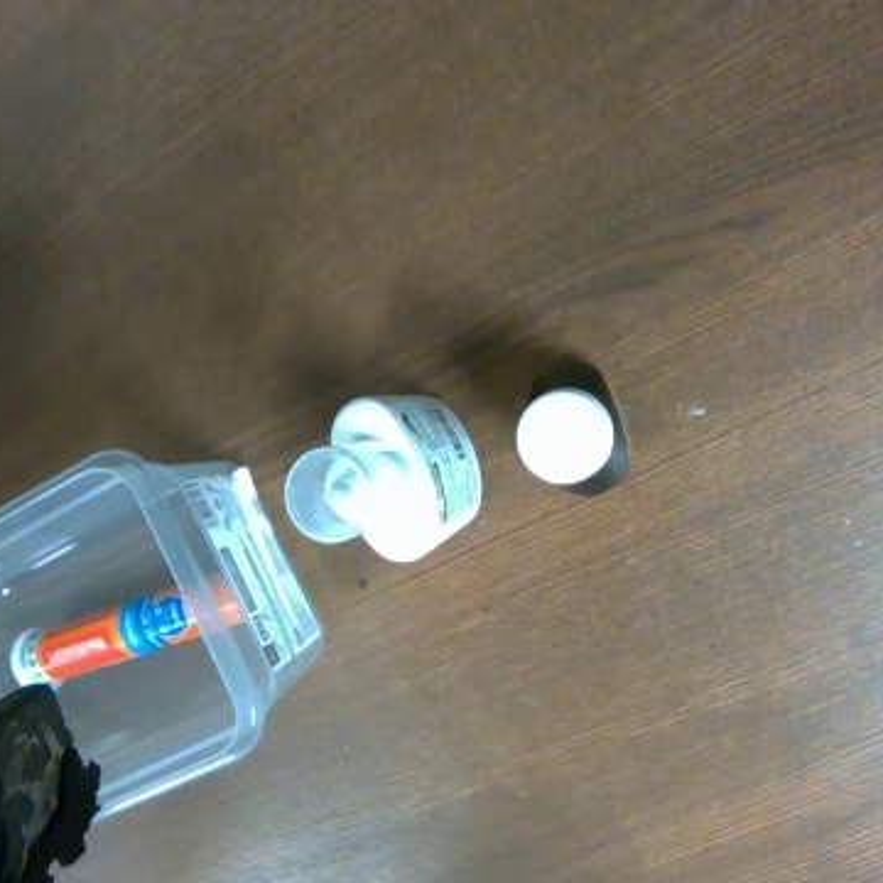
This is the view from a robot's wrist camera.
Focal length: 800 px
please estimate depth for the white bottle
272 mm

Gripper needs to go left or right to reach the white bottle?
Left

